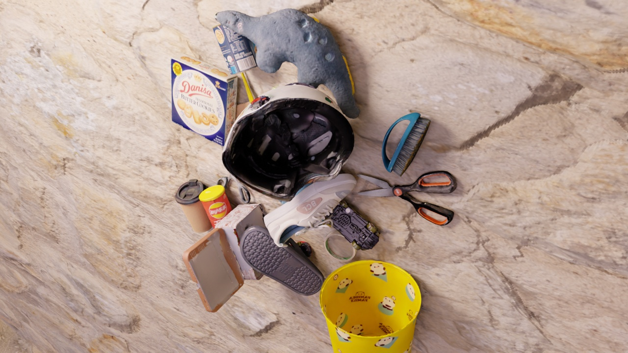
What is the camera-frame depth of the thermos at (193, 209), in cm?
128.7
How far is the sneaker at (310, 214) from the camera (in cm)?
102.9
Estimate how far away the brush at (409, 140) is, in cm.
91.4
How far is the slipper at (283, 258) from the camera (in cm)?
117.2
